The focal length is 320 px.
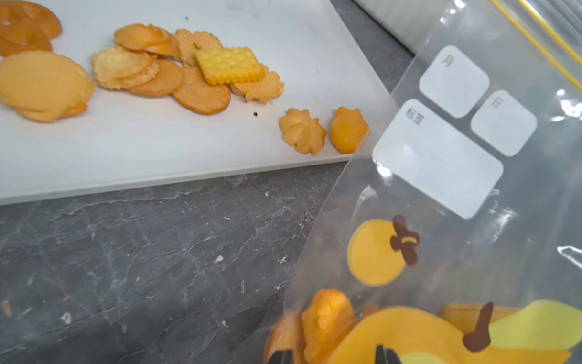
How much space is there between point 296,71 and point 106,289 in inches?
9.47

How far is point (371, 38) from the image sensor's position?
1.515ft

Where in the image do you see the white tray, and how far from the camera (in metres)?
(17, 168), 0.177 metres

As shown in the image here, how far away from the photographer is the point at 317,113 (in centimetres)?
30.5

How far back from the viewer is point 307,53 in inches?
13.98

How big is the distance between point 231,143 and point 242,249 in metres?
0.077

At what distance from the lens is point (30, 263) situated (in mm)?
160

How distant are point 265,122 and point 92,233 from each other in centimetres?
14.1

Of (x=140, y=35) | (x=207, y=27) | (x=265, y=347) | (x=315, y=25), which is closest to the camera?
(x=265, y=347)

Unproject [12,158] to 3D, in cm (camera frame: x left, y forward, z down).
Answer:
(13.6, 17.8, -1.1)

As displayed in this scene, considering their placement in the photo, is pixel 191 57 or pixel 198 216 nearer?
pixel 198 216

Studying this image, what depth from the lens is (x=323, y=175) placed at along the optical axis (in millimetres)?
266

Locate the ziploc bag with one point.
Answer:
(564,187)

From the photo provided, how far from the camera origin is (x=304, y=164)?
0.828 feet

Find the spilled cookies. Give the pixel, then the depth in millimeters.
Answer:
(160, 67), 238 millimeters

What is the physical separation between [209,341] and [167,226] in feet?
0.212

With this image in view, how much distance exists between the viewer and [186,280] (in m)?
0.180

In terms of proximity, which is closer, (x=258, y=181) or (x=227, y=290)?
(x=227, y=290)

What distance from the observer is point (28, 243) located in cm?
16.4

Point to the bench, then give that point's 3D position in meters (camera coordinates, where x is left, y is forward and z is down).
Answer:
(67, 306), at (0.098, 0.155, 0.052)

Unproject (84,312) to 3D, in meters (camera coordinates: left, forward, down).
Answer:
(0.092, 0.157, 0.055)
